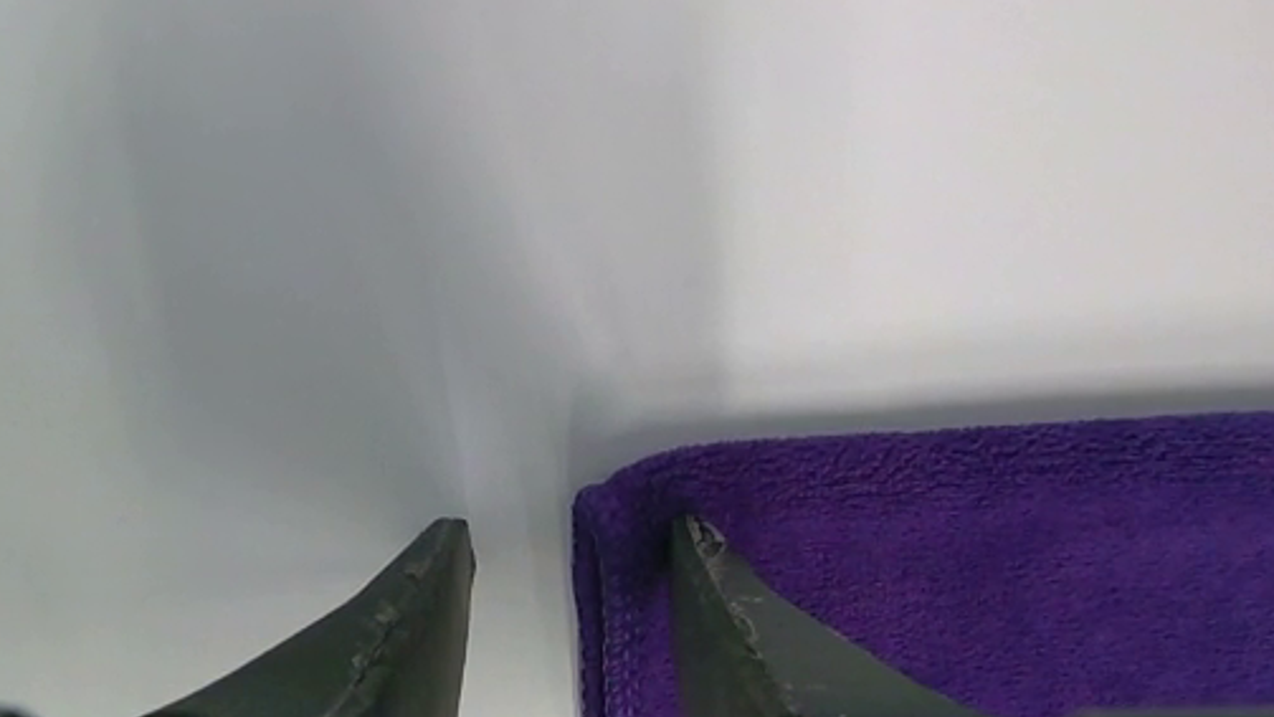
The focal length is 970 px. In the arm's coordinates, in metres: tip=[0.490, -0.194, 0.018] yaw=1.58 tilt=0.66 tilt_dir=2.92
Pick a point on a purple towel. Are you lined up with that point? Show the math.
Purple towel: pixel (1042, 568)
Where the gripper would land if lowered vertically: (558, 522)
Offset right in the picture ≈ 0.080 m
Offset up in the picture ≈ -0.011 m
Picture right, in the arm's axes = (cos(yaw), sin(yaw)) = (cos(1.58), sin(1.58)) = (-0.009, 1.000)
Picture up, in the arm's axes = (-sin(yaw), cos(yaw)) = (-1.000, -0.009)
Move = offset right * picture right + offset up * picture up = 0.080 * (-0.009, 1.000) + (-0.011) * (-1.000, -0.009) = (0.010, 0.080) m
Target = tip + move = (0.490, -0.194) + (0.010, 0.080) = (0.500, -0.114) m
Length of the move = sqrt(0.010^2 + 0.080^2) = 0.081 m
Lined up (within 0.02 m)? 0.081 >= 0.02, so no
